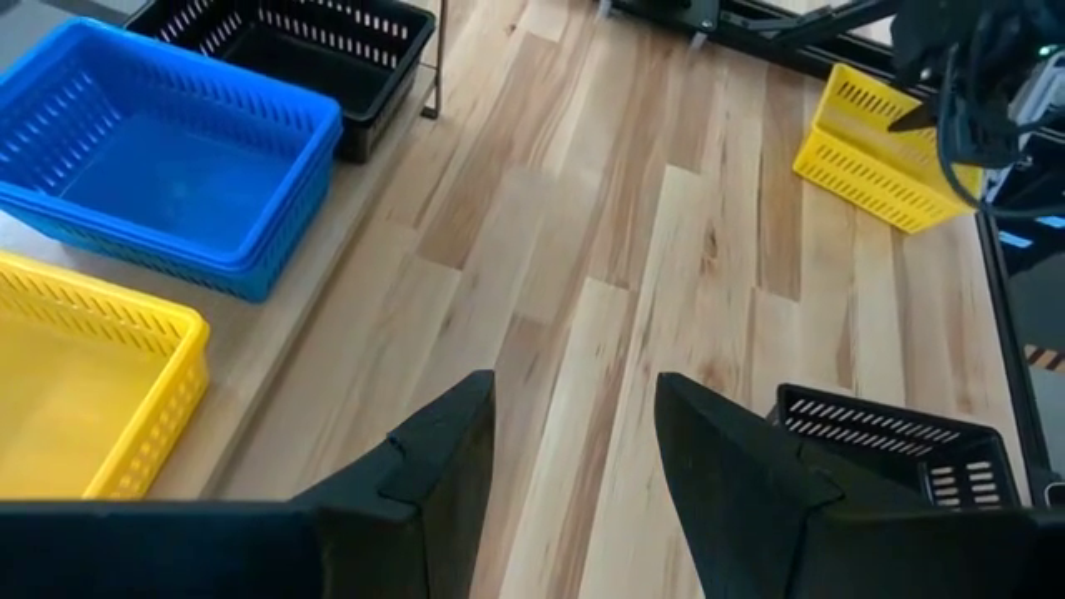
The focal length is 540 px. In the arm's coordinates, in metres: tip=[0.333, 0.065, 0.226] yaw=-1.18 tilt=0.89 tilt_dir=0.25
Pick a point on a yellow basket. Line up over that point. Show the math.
Yellow basket: at (102, 343)
Where the gripper would land: (485, 542)
Gap right in the picture ≈ -0.211 m
Gap up in the picture ≈ 0.085 m
Picture right, in the arm's axes = (cos(yaw), sin(yaw)) = (cos(-1.18), sin(-1.18)) = (0.381, -0.925)
Picture up, in the arm's axes = (-sin(yaw), cos(yaw)) = (0.925, 0.381)
Move = gap right × picture right + gap up × picture up = -0.211 × (0.381, -0.925) + 0.085 × (0.925, 0.381) = (-0.002, 0.228) m
Target = tip + move = (0.333, 0.065) + (-0.002, 0.228) = (0.331, 0.293) m
Distance to move = √((-0.002)² + 0.228²) = 0.228 m
Lined up to begin with (within 0.02 m)? 0.228 ≥ 0.02, so no
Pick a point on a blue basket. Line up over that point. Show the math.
Blue basket: at (168, 148)
Where the gripper would land: (485, 542)
Gap right in the picture ≈ -0.213 m
Gap up in the picture ≈ 0.213 m
Picture right, in the arm's axes = (cos(yaw), sin(yaw)) = (cos(-1.18), sin(-1.18)) = (0.381, -0.925)
Picture up, in the arm's axes = (-sin(yaw), cos(yaw)) = (0.925, 0.381)
Move = gap right × picture right + gap up × picture up = -0.213 × (0.381, -0.925) + 0.213 × (0.925, 0.381) = (0.116, 0.278) m
Target = tip + move = (0.333, 0.065) + (0.116, 0.278) = (0.449, 0.343) m
Distance to move = √(0.116² + 0.278²) = 0.301 m
Lined up to begin with (within 0.02 m)? 0.301 ≥ 0.02, so no
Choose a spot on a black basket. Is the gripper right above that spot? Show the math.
Black basket: at (338, 47)
Where the gripper would land: (485, 542)
Gap right in the picture ≈ -0.135 m
Gap up in the picture ≈ 0.344 m
Picture right, in the arm's axes = (cos(yaw), sin(yaw)) = (cos(-1.18), sin(-1.18)) = (0.381, -0.925)
Picture up, in the arm's axes = (-sin(yaw), cos(yaw)) = (0.925, 0.381)
Move = gap right × picture right + gap up × picture up = -0.135 × (0.381, -0.925) + 0.344 × (0.925, 0.381) = (0.267, 0.256) m
Target = tip + move = (0.333, 0.065) + (0.267, 0.256) = (0.600, 0.321) m
Distance to move = √(0.267² + 0.256²) = 0.370 m
Lined up (within 0.02 m)? 0.370 ≥ 0.02, so no
